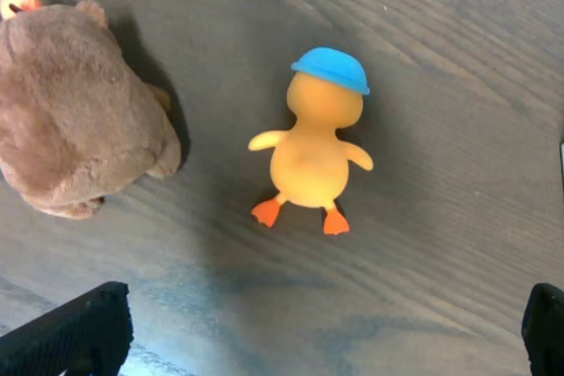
Q: If the blue cap at (325, 62) and the brown plush swapped places, which one would move rightward in the picture, the brown plush or the blue cap at (325, 62)?
A: the brown plush
Q: If the ratio of the length of the blue cap at (325, 62) to the length of the brown plush were reported as greater than 1, would that be an error?
A: yes
Q: Leave the rightmost of the two items and take the other. Which one gets taken, the blue cap at (325, 62) or the brown plush?
A: the brown plush
Q: If a lidar swept both from the same distance, which of the brown plush or the blue cap at (325, 62) would it hit with more beams?
A: the brown plush
